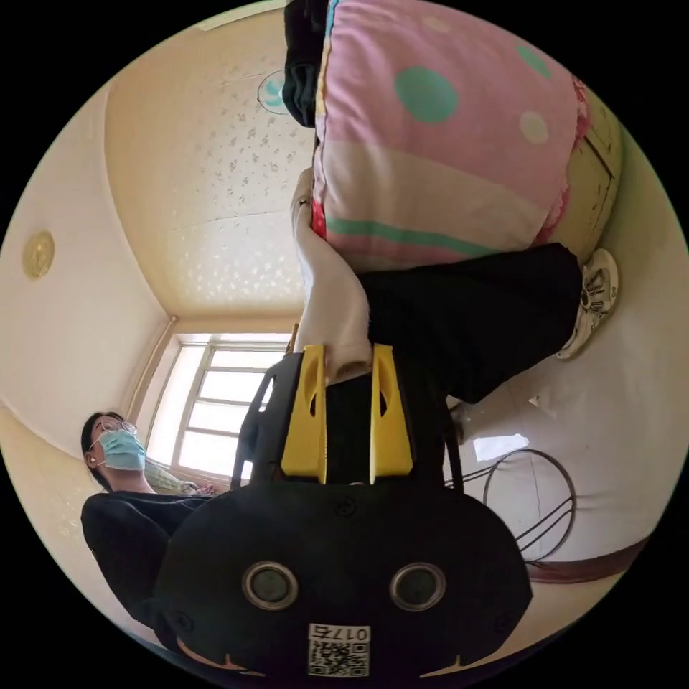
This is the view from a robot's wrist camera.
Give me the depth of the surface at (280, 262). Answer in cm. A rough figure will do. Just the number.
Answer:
204
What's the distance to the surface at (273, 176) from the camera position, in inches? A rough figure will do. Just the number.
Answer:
51
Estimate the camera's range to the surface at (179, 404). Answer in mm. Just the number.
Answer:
2164
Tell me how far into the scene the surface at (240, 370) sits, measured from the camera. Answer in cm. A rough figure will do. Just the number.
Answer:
252
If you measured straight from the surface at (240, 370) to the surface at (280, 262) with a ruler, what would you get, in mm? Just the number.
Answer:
1510
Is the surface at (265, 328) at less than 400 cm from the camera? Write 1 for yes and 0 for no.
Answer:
1
